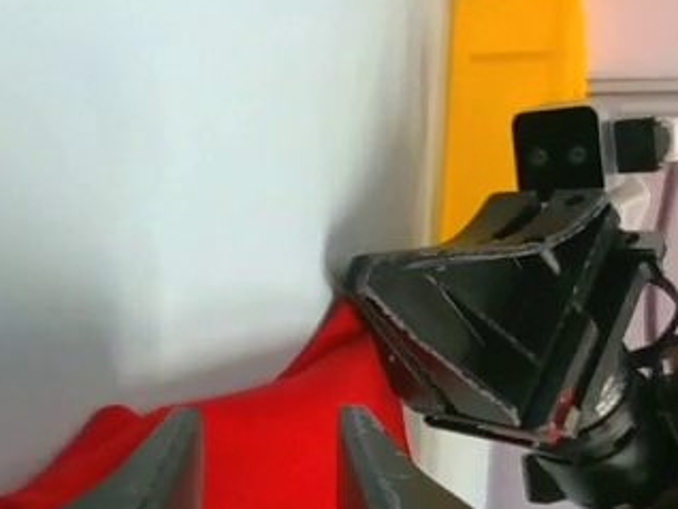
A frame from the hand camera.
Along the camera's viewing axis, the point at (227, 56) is 18 cm out.
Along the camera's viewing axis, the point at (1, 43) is 11 cm out.
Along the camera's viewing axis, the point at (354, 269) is 27 cm out.
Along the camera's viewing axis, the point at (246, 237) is 19 cm out.
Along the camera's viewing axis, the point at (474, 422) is 31 cm out.
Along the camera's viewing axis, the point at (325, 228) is 26 cm out.
